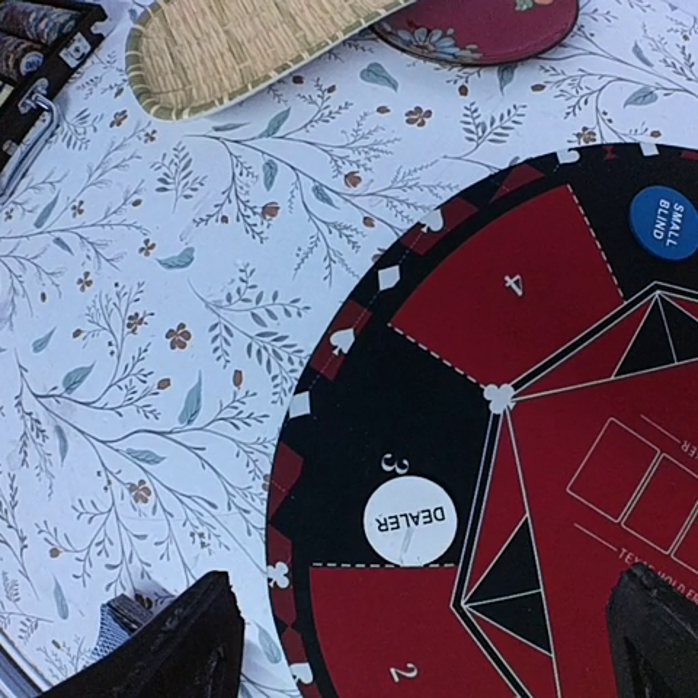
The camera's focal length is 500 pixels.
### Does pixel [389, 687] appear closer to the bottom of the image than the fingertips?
yes

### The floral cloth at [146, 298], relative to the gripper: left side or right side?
left

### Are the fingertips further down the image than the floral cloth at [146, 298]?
yes

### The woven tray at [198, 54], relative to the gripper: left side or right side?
left

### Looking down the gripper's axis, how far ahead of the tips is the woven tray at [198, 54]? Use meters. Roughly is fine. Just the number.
0.31

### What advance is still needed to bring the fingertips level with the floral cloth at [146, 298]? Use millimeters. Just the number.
201

